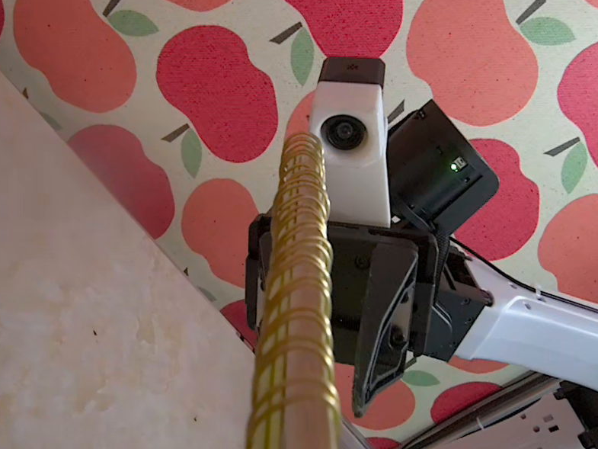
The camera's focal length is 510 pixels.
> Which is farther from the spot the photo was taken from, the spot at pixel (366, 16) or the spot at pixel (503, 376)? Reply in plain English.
Of the pair the spot at pixel (366, 16) and the spot at pixel (503, 376), the one farther out is the spot at pixel (503, 376).
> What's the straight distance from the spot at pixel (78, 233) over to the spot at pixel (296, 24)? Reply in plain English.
The distance separating the spot at pixel (78, 233) and the spot at pixel (296, 24) is roughly 36.4 centimetres.
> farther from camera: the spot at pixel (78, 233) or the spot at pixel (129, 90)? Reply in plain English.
Checking the spot at pixel (78, 233) against the spot at pixel (129, 90), the farther from the camera turns out to be the spot at pixel (129, 90).
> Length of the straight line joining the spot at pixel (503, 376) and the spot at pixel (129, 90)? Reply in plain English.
The straight-line distance between the spot at pixel (503, 376) and the spot at pixel (129, 90) is 72.3 centimetres.
